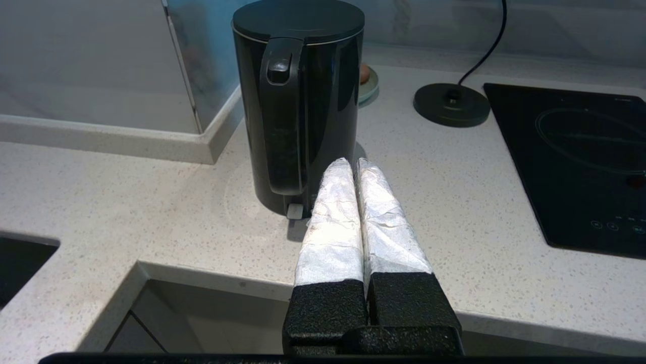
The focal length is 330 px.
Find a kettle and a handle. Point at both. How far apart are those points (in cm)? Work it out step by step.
Kettle: at (297, 36), depth ≈ 27.3 cm
Handle: at (279, 96), depth ≈ 25.0 cm
Difference in the image plane ≈ 5.9 cm
Depth difference = 27.3 - 25.0 = 2.3 cm
Total distance = √(difference in the image plane² + depth difference²) = √(5.9² + 2.3²) = 6.3 cm
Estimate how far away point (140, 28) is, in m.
0.375
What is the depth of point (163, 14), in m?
0.360
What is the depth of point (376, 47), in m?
0.742
